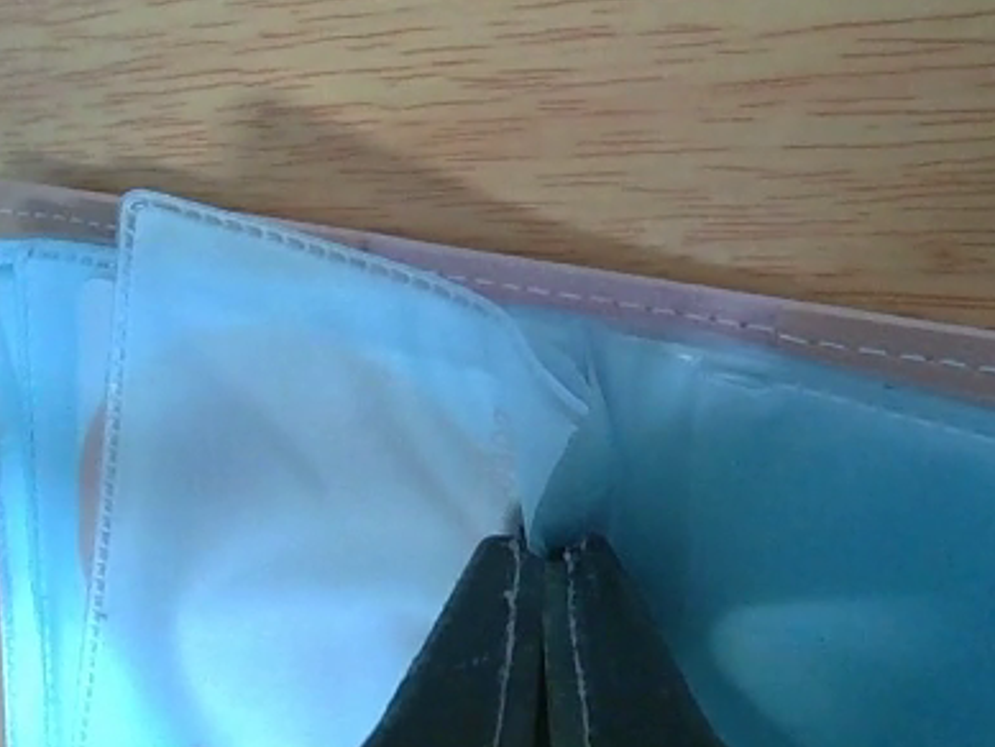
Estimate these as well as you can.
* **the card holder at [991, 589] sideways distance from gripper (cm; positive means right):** 3
